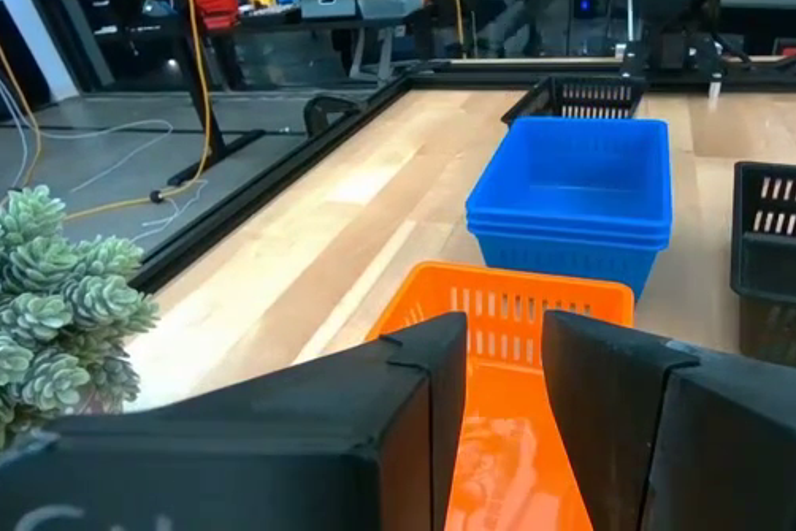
| the fuzzy green ball plant at x=26, y=309 separation from fingertips (centimetres) | 19 |
| depth of the orange basket at x=501, y=317 (centimetres) | 30 |
